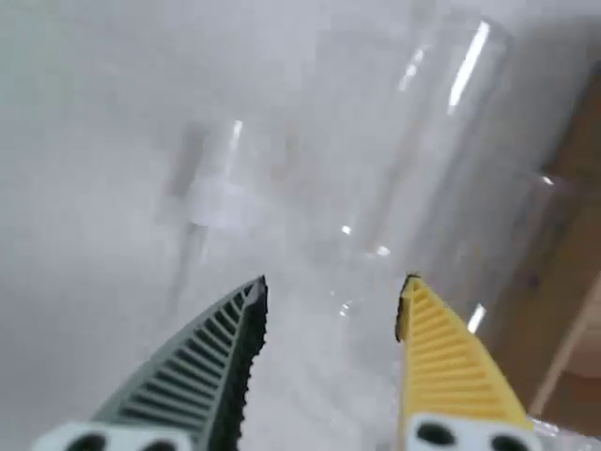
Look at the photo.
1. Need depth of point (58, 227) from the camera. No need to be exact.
18 centimeters
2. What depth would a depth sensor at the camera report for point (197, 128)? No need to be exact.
17 centimeters
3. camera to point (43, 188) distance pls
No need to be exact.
17 centimeters
